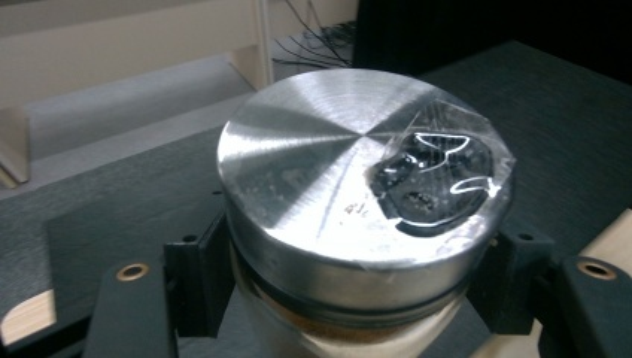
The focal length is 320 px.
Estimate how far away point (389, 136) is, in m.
0.070
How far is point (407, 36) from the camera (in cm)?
101.0
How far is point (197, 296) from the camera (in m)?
0.073
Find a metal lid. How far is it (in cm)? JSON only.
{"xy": [365, 164], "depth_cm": 6.6}
